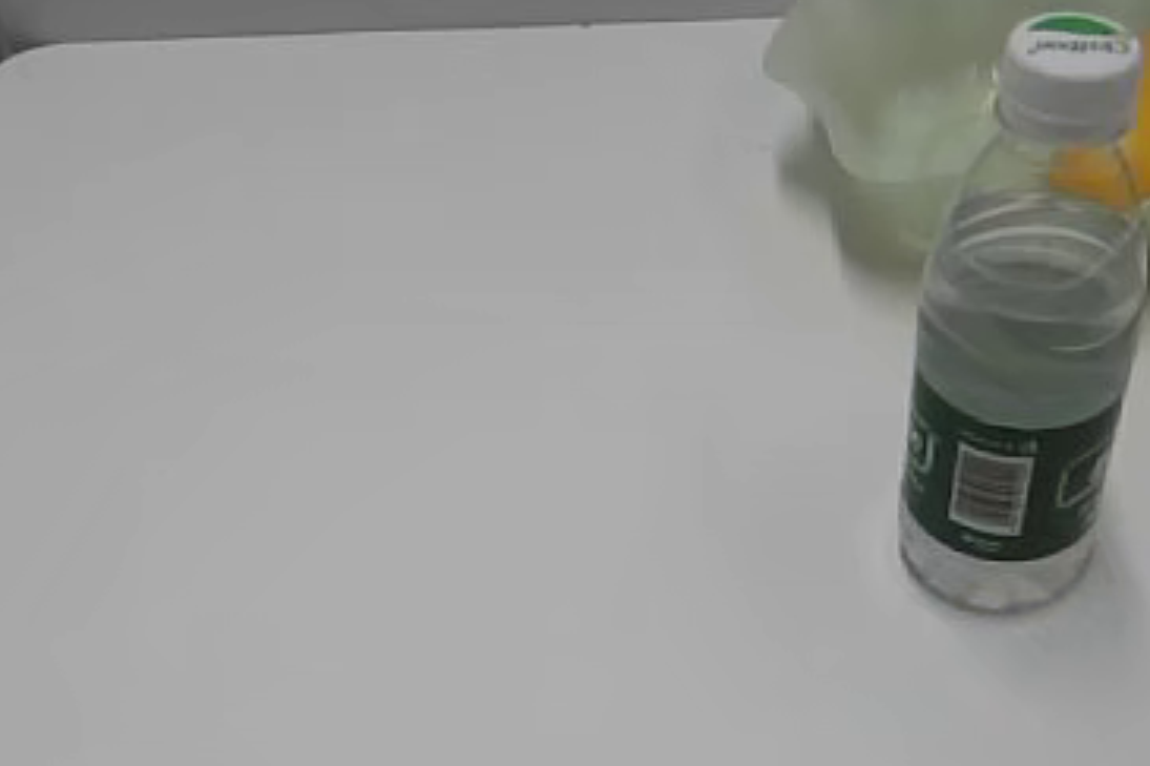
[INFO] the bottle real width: 5.5 cm.
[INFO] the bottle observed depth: 38.2 cm.
